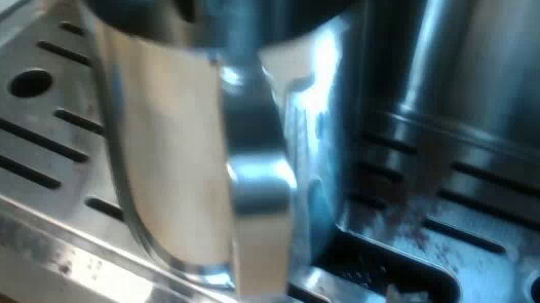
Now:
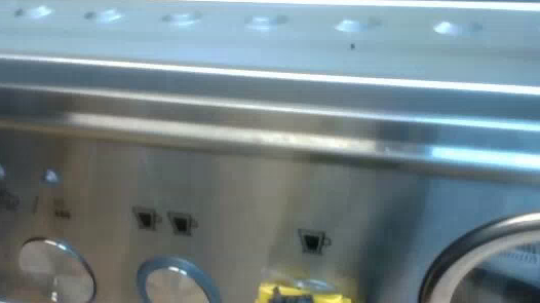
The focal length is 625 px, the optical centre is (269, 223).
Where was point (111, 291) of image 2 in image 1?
out of view
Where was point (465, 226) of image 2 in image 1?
out of view
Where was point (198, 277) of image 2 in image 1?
out of view
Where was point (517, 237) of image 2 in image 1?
out of view
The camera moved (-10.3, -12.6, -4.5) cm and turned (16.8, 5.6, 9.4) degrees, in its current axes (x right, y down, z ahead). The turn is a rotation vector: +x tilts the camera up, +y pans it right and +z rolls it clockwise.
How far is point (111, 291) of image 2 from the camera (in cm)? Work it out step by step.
Match in image 1: out of view, so can't triangulate
Estimated depth ~ 14.4 cm
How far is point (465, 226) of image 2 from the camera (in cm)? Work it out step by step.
Match in image 1: out of view, so can't triangulate
Estimated depth ~ 10.7 cm
